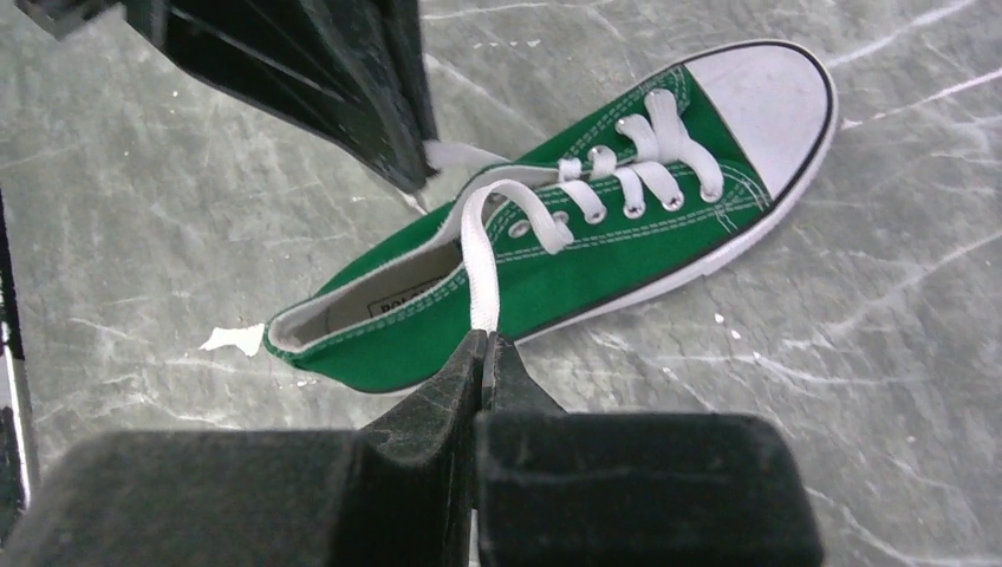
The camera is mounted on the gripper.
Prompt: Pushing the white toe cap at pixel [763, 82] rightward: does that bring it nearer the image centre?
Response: no

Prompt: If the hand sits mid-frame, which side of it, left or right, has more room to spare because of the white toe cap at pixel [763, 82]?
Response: left

